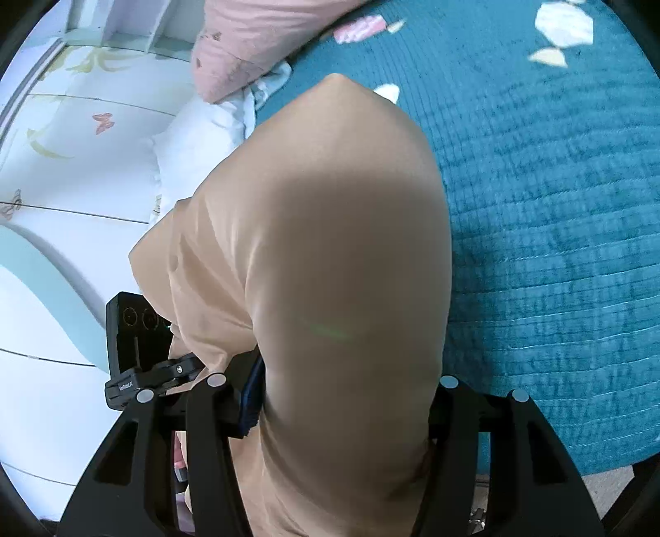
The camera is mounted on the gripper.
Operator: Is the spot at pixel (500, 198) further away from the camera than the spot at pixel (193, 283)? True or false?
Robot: true
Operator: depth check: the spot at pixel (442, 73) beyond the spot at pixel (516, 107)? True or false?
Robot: true
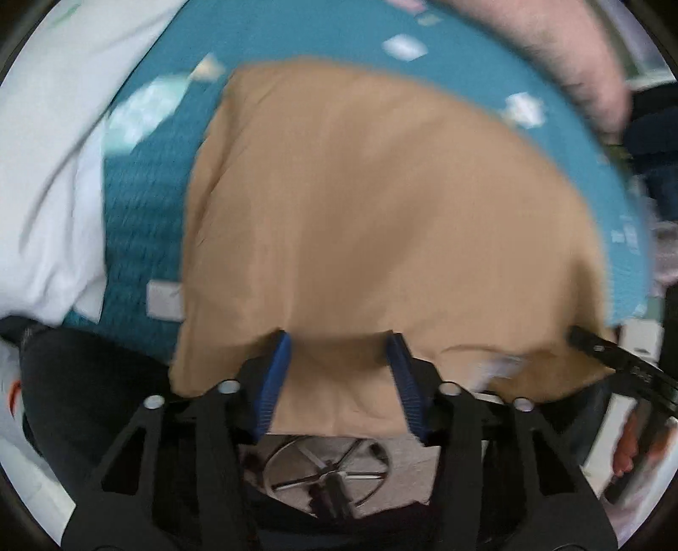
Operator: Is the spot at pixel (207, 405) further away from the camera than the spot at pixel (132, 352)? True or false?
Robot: false
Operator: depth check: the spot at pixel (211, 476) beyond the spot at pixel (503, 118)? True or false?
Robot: false
